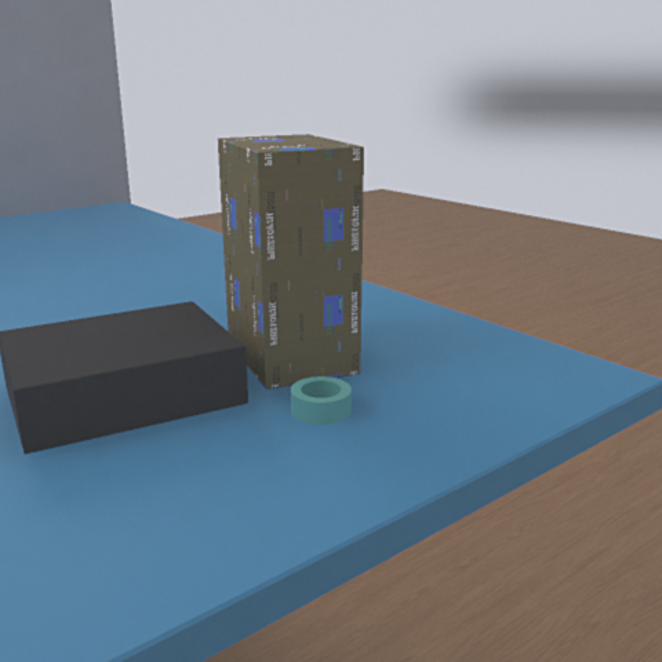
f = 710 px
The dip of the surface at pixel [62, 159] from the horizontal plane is 90°.
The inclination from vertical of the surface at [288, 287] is 0°.
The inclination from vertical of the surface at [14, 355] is 90°.
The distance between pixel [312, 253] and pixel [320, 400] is 4.8 inches.
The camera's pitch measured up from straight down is 70°.
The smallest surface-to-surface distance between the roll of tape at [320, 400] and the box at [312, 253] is 1.1 inches.
